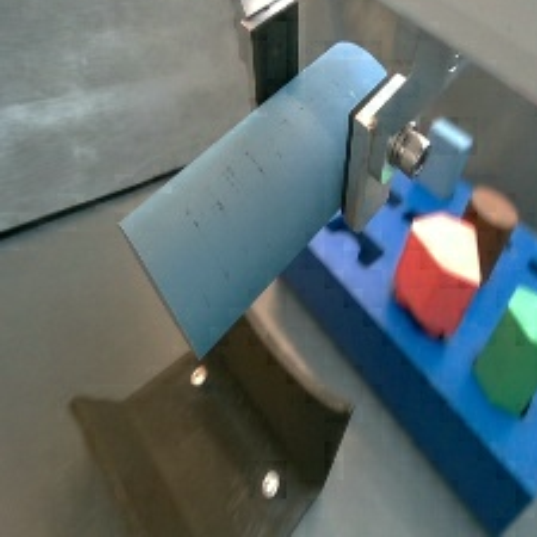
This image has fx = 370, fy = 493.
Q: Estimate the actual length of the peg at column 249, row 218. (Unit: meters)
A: 0.103 m
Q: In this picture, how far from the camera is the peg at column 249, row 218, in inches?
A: 4.6 in
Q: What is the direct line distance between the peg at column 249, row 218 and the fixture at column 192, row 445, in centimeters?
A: 17.2 cm
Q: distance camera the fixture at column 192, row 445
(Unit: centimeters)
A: 24.0 cm
